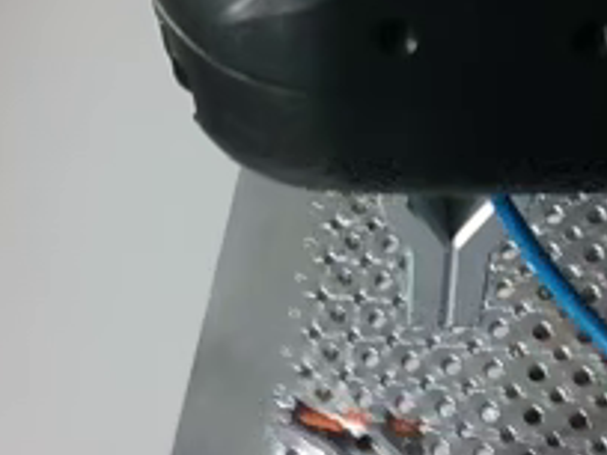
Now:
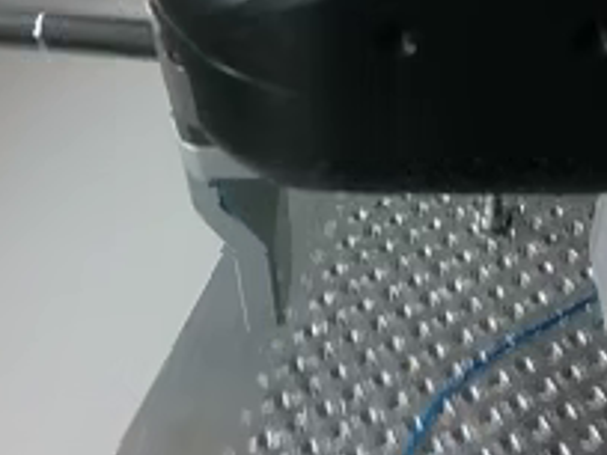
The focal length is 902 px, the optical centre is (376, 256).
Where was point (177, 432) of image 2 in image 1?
[266, 229]
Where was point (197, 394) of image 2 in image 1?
[274, 193]
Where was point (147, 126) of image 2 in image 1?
out of view
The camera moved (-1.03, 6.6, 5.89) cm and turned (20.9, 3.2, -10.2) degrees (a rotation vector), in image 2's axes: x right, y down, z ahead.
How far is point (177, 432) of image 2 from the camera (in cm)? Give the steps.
Same point in image 1: (266, 229)
Lens distortion: small
Corrected for the turn = (266, 229) rotated by (-20.9, -3.2, 10.2) degrees = (183, 544)
Disparity in y = 544 - 432 = 112 px
Pixels from centre = 544 - 256 = 288 px
Depth = (focal length * move down - pixels from centre * move ahead) / disparity = (902 * 6.6 - 288 * 5.89) / 112 = (5953.2 - 1696.32) / 112 = 4256.88 / 112 = 38.0 cm
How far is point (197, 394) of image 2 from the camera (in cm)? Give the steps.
Same point in image 1: (274, 193)
Lens distortion: small
Corrected for the turn = (274, 193) rotated by (-20.9, -3.2, 10.2) degrees = (200, 506)
Disparity in y = 506 - 394 = 112 px
Pixels from centre = 506 - 256 = 250 px
Depth = (focal length * move down - pixels from centre * move ahead) / disparity = (902 * 6.6 - 250 * 5.89) / 112 = (5953.2 - 1472.5) / 112 = 4480.7 / 112 = 40.0 cm
